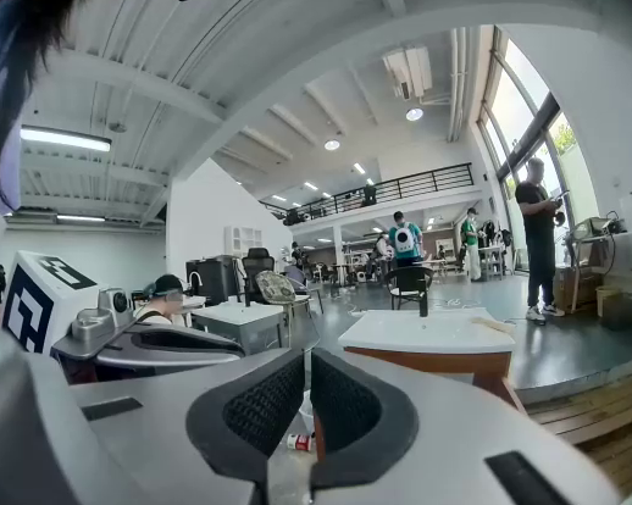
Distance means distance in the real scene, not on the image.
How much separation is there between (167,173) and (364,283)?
19.105 ft

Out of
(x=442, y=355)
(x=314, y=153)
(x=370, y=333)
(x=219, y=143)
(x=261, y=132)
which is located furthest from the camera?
(x=314, y=153)

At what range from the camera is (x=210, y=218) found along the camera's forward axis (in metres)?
3.58

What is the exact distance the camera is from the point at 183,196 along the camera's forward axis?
2.64 m

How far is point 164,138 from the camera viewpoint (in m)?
1.82

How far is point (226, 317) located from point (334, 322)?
1.56m

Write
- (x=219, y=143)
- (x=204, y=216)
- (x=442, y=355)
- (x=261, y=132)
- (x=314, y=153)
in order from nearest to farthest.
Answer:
(x=442, y=355)
(x=219, y=143)
(x=204, y=216)
(x=261, y=132)
(x=314, y=153)

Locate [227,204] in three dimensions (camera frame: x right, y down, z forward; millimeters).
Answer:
(-2114, -1170, 4090)

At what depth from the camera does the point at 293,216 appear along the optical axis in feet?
26.57

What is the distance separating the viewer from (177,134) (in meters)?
1.85

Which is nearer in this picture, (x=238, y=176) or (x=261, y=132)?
(x=261, y=132)

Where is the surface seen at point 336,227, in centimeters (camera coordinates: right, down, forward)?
(77.5, -96.4, 702.1)

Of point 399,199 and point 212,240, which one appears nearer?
point 212,240

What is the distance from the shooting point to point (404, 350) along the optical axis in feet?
1.76

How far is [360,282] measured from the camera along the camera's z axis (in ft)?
20.39

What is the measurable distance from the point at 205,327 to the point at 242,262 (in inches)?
59.01

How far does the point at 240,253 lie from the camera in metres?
4.13

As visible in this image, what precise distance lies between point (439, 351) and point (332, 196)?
7.32 metres

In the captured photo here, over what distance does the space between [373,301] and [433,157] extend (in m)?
5.41

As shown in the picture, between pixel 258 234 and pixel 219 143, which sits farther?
pixel 258 234

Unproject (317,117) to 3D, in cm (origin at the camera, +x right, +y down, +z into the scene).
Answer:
(9.5, -478.0, 572.7)

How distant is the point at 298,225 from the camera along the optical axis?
7770mm

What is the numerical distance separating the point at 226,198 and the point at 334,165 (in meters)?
4.66
